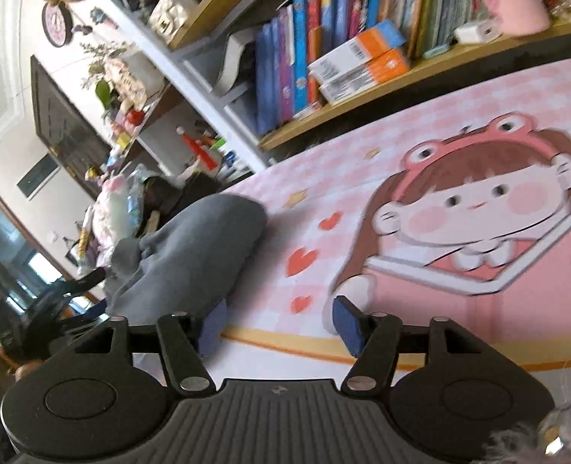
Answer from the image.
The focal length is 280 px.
Is the surface at column 211, row 283 less than 200 millimetres out from the lens? Yes or no?
Answer:
no
Estimate the camera's range to the surface at column 316, row 16. Answer in mm. Number only.
Answer:
365
Who is nearer to the camera, the surface at column 182, row 10 or the surface at column 92, row 50?
Answer:
surface at column 182, row 10
Need depth of the surface at column 193, row 1 from the camera. Answer in mm. Number only.
Answer:
381
Please tell me the depth of the surface at column 317, row 229 as seen from the camera. Answer in mm. Number only.
Answer:
270
What's the camera depth reading for the surface at column 492, row 120 in mm? Number only.
Answer:
198
Quick check: how far is the surface at column 492, row 120 from the surface at column 182, row 10 in mm? Number only.
Answer:
509
